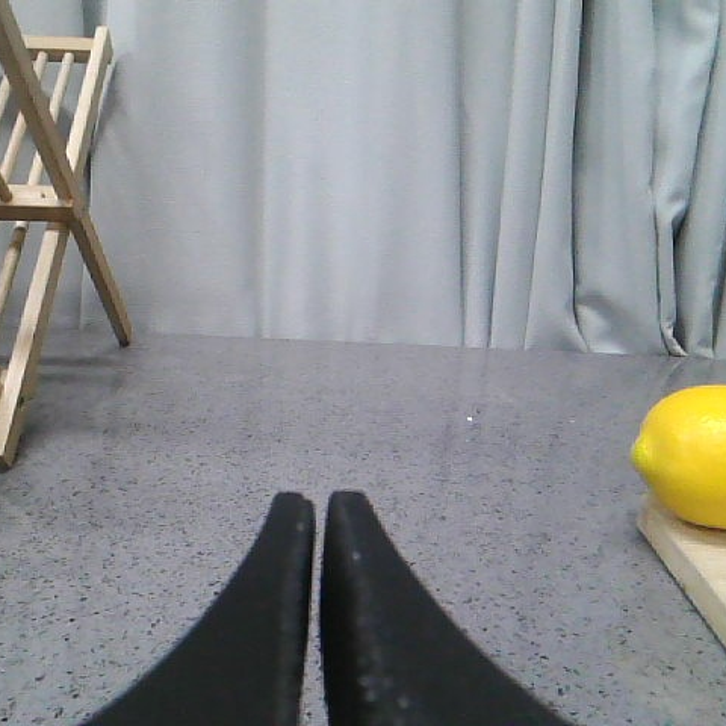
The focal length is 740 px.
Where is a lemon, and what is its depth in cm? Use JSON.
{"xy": [719, 449], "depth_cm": 31.8}
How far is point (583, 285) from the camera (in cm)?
71.5
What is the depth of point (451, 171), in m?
0.70
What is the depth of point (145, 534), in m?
0.36
